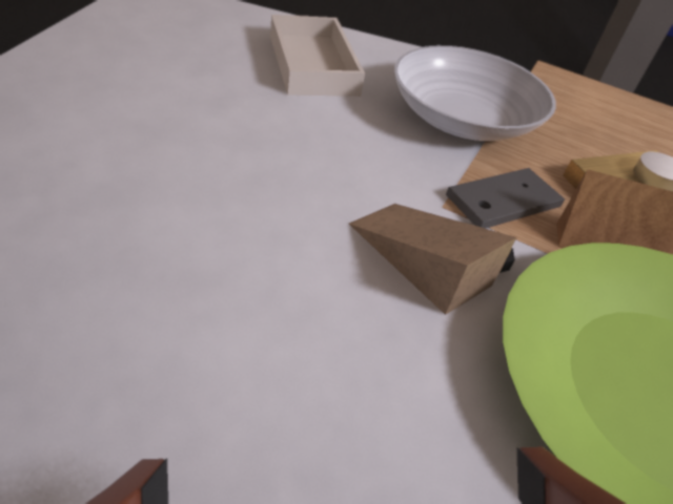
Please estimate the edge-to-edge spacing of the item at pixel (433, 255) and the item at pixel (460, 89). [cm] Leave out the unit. 8.9
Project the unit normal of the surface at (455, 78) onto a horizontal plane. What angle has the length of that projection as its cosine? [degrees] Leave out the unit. 52
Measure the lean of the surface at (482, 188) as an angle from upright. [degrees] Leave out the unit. 90
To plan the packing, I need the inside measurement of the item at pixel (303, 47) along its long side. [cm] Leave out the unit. 10.9
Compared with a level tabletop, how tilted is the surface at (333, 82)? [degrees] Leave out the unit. 90
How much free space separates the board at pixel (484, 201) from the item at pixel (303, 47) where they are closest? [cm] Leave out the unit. 14.5
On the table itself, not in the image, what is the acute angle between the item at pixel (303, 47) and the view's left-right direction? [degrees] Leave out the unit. 77
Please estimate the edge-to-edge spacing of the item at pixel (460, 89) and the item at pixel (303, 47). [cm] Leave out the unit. 2.7
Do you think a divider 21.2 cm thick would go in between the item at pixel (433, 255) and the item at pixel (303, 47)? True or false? False
